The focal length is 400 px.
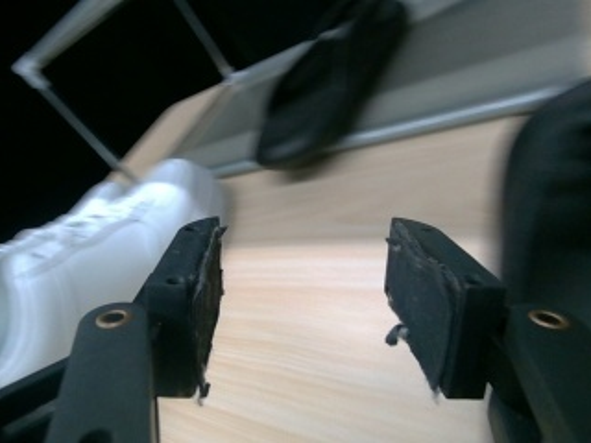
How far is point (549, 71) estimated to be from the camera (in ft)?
0.84

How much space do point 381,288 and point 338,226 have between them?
6.4 cm

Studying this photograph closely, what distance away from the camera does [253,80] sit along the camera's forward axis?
565mm

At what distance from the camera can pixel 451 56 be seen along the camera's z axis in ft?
1.09

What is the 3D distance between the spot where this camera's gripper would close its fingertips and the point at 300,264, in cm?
15.1

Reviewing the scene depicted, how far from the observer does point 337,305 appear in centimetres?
22.4

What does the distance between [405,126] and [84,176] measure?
51.36 inches

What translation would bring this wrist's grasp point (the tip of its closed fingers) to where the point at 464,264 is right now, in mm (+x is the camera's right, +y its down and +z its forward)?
(30, 2, -35)

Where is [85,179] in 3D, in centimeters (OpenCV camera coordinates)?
(-71.8, -14.2, 132.6)

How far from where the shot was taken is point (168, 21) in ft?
5.15

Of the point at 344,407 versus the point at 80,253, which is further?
the point at 80,253

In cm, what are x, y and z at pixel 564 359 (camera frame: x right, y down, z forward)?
(3.8, 2.0, 6.0)

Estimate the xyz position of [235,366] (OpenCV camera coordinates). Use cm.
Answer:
(-3.5, 8.4, 23.1)

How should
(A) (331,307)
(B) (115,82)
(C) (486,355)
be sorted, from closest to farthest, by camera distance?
(C) (486,355) < (A) (331,307) < (B) (115,82)

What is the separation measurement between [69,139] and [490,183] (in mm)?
1396

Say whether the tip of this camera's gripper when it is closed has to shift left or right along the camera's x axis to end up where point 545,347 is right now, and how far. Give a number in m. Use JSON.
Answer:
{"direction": "right", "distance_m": 0.036}

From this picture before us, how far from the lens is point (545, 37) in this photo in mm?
285

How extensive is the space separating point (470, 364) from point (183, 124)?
622 mm

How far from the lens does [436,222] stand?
22.8 centimetres

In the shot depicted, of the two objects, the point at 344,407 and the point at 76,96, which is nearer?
the point at 344,407

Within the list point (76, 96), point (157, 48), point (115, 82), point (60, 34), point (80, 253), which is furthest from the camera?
point (157, 48)

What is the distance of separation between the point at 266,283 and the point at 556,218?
163 mm

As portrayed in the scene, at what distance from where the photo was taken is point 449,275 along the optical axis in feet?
0.24

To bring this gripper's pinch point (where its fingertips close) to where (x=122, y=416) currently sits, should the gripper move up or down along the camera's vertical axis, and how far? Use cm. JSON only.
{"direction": "down", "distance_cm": 1.7}

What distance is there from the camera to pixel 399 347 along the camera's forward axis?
0.616 feet

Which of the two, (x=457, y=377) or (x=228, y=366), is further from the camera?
(x=228, y=366)

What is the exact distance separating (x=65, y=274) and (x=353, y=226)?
0.595 ft
